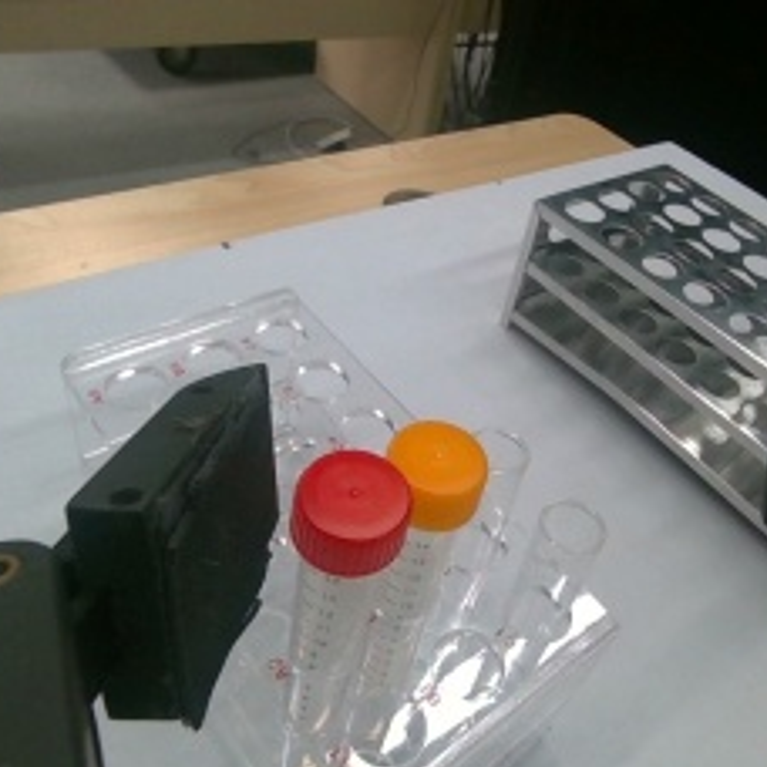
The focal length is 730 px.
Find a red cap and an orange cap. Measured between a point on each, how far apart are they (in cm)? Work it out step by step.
Red cap: at (351, 513), depth: about 12.4 cm
Orange cap: at (435, 472), depth: about 14.2 cm
Offset across the image: about 1.5 cm
Depth offset = 14.2 - 12.4 = 1.8 cm
Distance = sqrt(offset across the image^2 + depth offset^2) = sqrt(1.5^2 + 1.8^2) = 2.3 cm
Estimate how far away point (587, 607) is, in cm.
18.6
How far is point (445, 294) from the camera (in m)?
0.393
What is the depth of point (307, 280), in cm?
38.0
